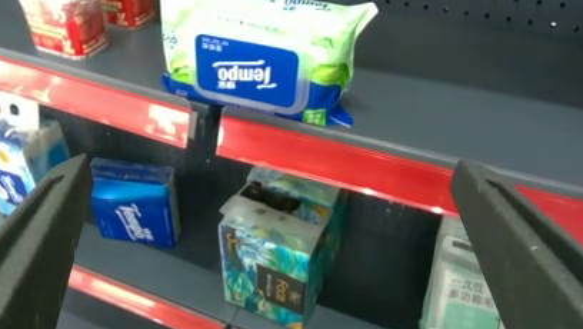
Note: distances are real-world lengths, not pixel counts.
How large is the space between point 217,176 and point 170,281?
0.227 m

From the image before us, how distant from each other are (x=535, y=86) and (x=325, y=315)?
1.363 feet

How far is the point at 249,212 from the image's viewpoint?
23.95 inches

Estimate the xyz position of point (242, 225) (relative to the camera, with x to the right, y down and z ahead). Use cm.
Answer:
(-6.3, 7.8, 59.5)

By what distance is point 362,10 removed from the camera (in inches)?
15.23

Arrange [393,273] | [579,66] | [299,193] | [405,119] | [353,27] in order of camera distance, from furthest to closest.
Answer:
[393,273] → [299,193] → [579,66] → [405,119] → [353,27]

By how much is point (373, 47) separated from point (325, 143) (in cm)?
19.0

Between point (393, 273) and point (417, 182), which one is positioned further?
point (393, 273)

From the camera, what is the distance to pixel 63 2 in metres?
0.457

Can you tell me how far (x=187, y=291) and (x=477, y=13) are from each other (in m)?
0.547

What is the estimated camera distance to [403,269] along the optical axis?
0.797 meters

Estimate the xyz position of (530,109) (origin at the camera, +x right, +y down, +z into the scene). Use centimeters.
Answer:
(22.9, -5.2, 48.4)

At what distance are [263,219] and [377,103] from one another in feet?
0.712

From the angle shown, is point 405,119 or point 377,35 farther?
point 377,35

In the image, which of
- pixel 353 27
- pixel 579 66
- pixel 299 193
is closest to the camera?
pixel 353 27

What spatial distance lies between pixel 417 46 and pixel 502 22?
11.5 centimetres

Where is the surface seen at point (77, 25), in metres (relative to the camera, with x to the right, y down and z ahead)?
(-0.219, -0.143, 0.472)

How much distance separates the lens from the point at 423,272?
2.626 ft

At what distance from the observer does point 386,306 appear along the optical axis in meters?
0.739

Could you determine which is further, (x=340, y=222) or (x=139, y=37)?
(x=340, y=222)

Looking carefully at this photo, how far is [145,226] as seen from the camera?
736 mm

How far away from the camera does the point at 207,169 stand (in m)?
0.870

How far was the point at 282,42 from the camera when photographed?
0.391 m
